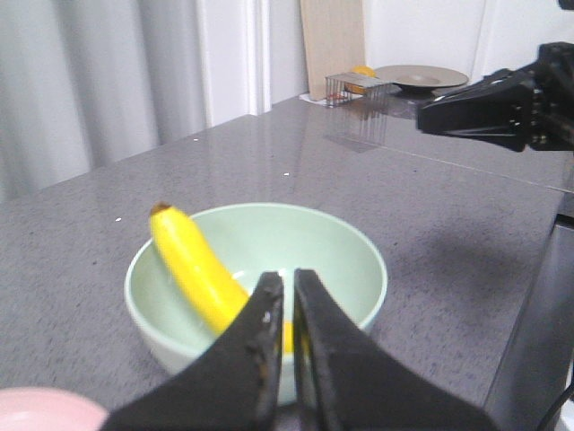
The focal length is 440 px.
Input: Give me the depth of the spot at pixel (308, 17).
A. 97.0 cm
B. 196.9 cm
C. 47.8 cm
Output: A.
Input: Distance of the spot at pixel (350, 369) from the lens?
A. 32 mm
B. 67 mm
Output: B.
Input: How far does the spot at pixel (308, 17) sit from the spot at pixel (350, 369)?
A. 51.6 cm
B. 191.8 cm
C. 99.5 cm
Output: C.
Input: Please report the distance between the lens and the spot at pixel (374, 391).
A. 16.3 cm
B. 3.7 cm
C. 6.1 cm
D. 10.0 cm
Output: C.
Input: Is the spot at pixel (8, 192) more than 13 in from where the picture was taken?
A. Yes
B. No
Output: A.
